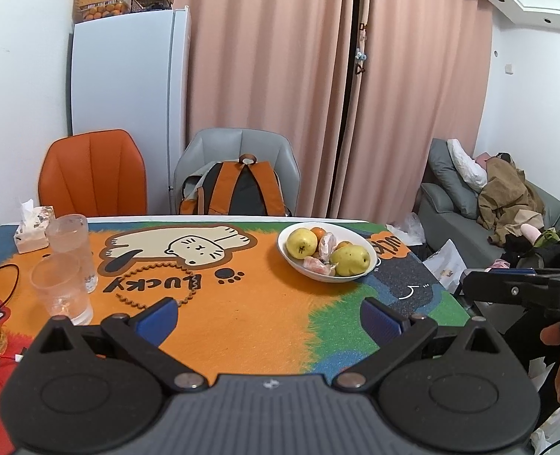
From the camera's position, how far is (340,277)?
465 mm

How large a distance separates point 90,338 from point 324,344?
362 millimetres

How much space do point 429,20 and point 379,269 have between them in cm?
207.1

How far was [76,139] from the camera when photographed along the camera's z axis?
0.903 m

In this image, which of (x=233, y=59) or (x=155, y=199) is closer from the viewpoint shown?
(x=155, y=199)

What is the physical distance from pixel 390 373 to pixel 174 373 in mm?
56

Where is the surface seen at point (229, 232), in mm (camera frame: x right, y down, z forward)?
(-119, 11, 643)

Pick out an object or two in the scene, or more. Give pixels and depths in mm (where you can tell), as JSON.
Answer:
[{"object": "colourful cat-print mat", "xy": [243, 320], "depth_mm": 407}, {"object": "tissue pack", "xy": [31, 227], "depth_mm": 437}, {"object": "orange chair", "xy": [93, 173], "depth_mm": 962}, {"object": "white bowl", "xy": [366, 248]}, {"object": "sofa", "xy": [459, 216], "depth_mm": 1876}, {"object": "backpack", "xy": [236, 190], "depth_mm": 933}]

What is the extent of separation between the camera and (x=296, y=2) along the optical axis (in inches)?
50.45

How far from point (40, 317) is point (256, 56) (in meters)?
1.647

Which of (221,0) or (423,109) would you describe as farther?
(423,109)

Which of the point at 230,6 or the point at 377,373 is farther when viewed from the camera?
the point at 230,6

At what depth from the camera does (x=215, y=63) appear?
140.5 cm

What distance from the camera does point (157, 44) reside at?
902mm

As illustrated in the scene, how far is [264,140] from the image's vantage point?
3.463ft

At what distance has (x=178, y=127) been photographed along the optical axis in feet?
3.654

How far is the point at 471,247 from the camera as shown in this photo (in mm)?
1559

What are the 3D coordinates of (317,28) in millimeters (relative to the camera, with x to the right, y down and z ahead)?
(243, -1244, 1392)
